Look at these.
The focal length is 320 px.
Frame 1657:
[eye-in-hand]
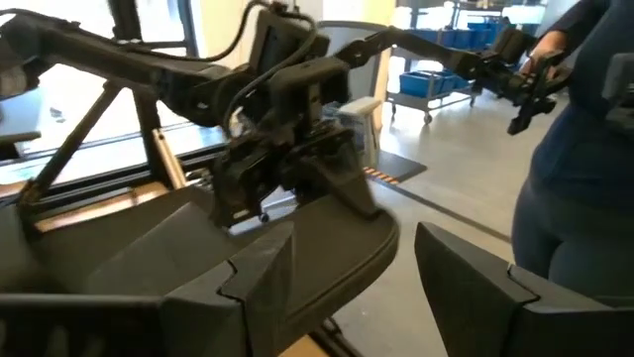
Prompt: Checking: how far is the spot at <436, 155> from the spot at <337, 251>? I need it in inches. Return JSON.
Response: {"result_in": 124.6}

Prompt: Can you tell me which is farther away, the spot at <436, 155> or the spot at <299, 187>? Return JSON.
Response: {"result": "spot at <436, 155>"}

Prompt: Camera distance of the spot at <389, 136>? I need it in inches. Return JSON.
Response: {"result_in": 140.5}

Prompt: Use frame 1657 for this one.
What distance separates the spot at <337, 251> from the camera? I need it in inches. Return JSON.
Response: {"result_in": 8.3}

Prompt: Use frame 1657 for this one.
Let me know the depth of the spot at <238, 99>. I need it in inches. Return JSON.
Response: {"result_in": 12.3}

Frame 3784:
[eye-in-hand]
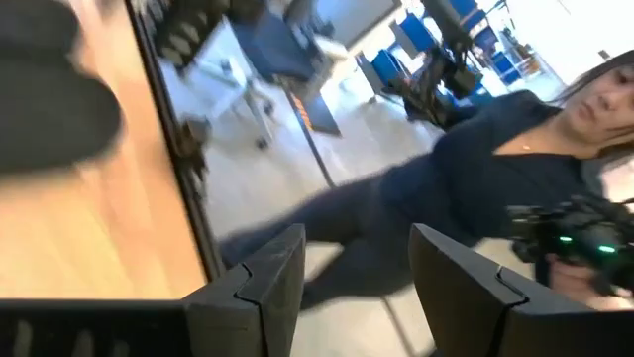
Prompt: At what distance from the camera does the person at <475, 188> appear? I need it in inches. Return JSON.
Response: {"result_in": 28.1}

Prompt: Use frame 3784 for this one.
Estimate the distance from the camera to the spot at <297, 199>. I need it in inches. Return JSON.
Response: {"result_in": 80.6}

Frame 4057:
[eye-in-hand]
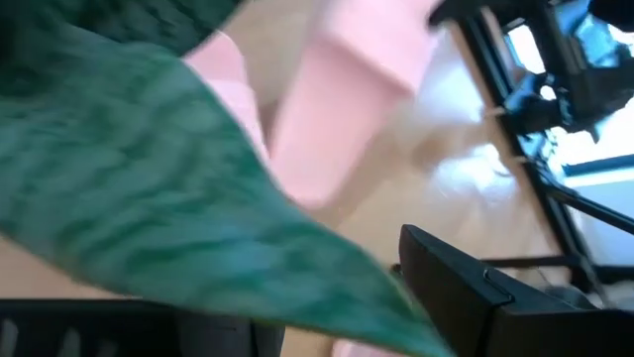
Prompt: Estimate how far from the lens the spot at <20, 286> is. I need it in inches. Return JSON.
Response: {"result_in": 7.2}

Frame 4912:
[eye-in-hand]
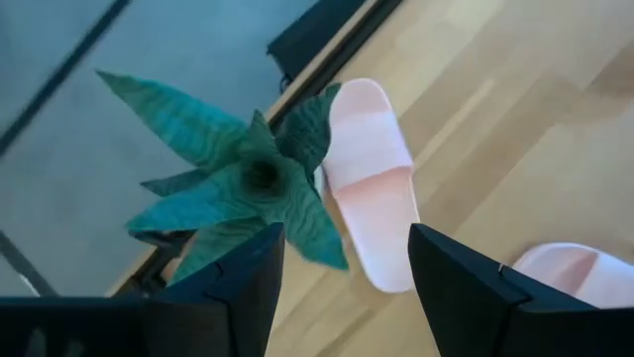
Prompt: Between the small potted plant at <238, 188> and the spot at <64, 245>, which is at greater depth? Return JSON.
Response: {"result": "spot at <64, 245>"}

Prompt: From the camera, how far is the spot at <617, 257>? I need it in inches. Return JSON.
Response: {"result_in": 14.2}

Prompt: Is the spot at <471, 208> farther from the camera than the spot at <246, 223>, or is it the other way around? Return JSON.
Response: {"result": "spot at <471, 208>"}

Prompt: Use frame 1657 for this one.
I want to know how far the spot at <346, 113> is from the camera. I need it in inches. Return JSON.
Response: {"result_in": 60.6}

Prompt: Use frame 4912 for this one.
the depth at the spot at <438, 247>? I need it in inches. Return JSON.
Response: {"result_in": 3.3}

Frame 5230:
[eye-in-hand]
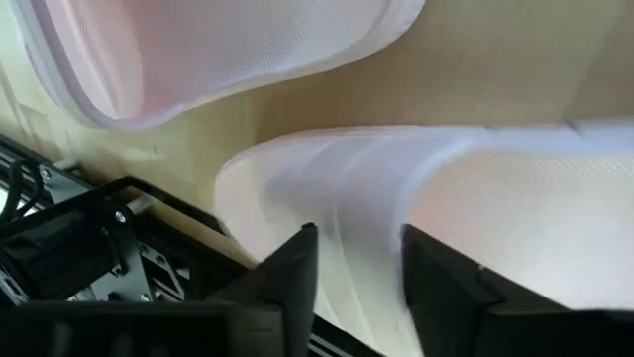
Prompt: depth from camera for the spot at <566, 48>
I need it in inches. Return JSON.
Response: {"result_in": 4.1}

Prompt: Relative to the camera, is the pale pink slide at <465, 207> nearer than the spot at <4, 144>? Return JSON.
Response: {"result": true}

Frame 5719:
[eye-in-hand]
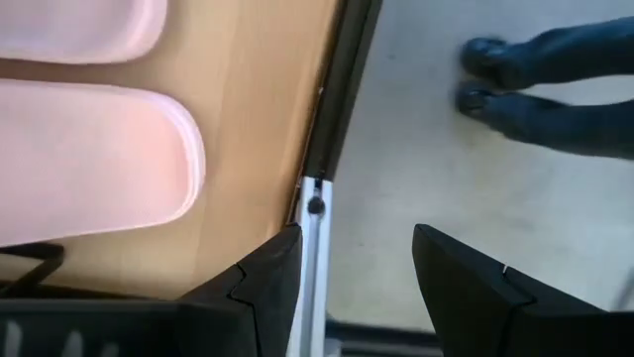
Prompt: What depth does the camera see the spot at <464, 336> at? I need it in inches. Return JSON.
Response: {"result_in": 2.8}

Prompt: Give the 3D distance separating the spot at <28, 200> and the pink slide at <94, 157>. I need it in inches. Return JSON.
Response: {"result_in": 1.9}

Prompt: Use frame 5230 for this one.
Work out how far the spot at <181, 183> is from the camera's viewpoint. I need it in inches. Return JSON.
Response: {"result_in": 9.4}

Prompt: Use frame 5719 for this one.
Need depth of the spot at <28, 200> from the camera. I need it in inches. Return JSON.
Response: {"result_in": 7.5}

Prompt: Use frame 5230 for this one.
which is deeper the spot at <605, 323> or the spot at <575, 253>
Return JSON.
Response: {"result": "spot at <575, 253>"}

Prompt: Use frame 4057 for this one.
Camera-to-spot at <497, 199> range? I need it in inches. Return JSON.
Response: {"result_in": 21.8}

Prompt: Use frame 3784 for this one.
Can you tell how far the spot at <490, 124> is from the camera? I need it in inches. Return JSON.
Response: {"result_in": 27.9}

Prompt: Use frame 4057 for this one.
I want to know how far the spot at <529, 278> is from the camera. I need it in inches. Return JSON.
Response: {"result_in": 22.5}

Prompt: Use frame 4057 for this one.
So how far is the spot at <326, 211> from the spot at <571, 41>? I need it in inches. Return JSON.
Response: {"result_in": 32.0}

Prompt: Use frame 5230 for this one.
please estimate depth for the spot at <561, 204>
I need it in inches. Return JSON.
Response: {"result_in": 4.9}

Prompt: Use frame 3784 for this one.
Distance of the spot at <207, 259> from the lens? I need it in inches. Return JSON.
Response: {"result_in": 16.8}

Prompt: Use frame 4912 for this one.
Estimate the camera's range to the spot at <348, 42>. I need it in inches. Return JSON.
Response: {"result_in": 16.1}

